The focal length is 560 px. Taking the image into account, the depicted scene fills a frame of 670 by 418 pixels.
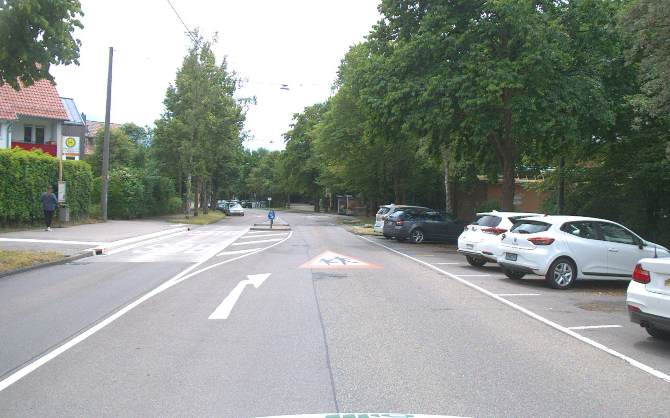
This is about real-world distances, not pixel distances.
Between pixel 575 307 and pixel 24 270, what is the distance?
1085cm

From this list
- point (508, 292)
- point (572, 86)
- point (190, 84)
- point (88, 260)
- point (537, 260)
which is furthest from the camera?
point (190, 84)

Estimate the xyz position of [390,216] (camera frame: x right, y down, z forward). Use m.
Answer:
(2.19, 0.44, 24.61)

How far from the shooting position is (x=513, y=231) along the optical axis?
486 inches

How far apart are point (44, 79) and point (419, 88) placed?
12.7 metres

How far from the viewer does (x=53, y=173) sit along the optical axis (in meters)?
24.8

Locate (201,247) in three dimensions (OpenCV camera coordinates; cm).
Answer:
(-484, 138, 1964)

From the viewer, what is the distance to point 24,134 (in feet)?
130

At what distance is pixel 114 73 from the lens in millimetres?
31381

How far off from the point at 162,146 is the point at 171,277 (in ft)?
115

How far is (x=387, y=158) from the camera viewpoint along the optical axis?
1720 inches

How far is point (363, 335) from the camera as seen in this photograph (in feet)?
22.4

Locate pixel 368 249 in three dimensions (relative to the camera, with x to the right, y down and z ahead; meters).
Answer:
(0.98, 1.47, 19.63)

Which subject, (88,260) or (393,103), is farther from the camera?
(393,103)

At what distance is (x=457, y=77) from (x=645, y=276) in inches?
597

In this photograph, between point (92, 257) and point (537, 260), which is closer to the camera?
point (537, 260)

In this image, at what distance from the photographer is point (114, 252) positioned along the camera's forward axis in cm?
1719

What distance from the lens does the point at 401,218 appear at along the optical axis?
24.2 m

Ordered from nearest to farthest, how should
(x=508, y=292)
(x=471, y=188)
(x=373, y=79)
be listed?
(x=508, y=292) → (x=373, y=79) → (x=471, y=188)

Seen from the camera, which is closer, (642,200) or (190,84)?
(642,200)

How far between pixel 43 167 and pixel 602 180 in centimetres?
2809

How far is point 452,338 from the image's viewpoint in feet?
22.1

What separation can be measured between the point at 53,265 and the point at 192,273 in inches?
147
